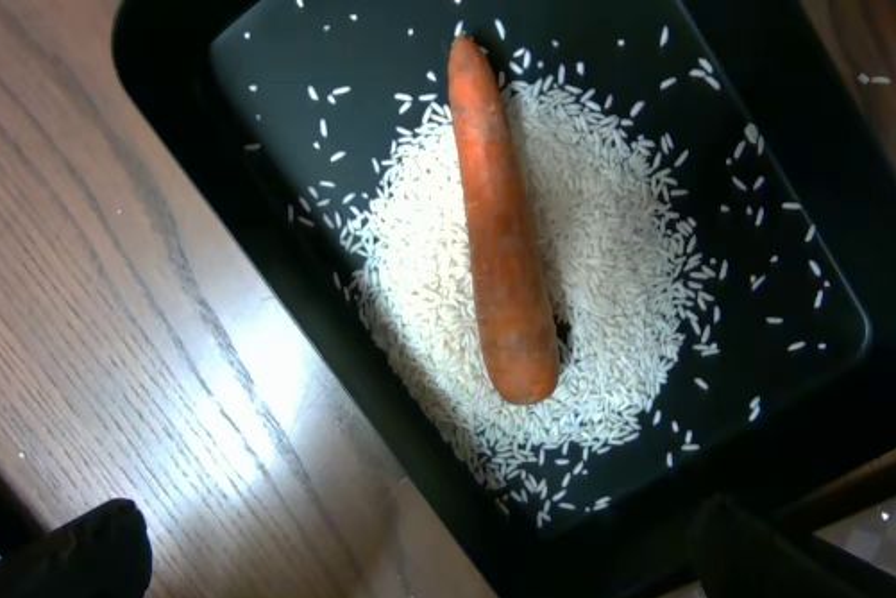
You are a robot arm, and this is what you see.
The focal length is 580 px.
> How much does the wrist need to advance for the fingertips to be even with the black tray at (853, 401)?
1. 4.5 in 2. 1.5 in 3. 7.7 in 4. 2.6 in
1. 4.5 in
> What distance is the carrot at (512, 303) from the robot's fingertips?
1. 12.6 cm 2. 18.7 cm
1. 12.6 cm
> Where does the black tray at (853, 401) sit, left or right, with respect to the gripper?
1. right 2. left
1. right
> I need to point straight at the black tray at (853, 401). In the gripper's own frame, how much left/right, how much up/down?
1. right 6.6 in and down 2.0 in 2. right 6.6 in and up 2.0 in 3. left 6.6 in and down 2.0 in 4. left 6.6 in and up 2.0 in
1. right 6.6 in and down 2.0 in
